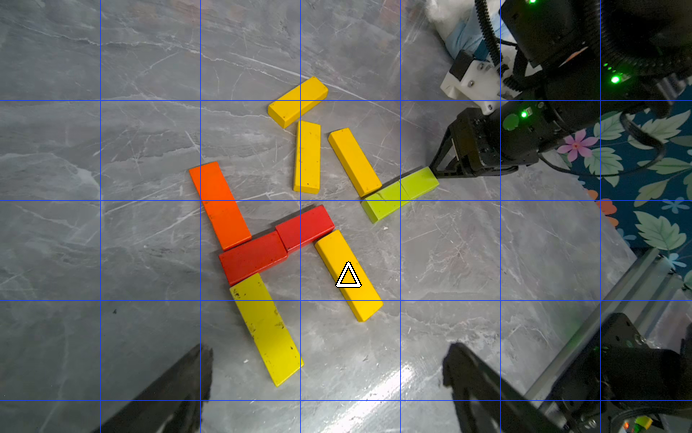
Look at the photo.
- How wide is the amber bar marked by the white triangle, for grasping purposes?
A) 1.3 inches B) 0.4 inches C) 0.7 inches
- A) 1.3 inches
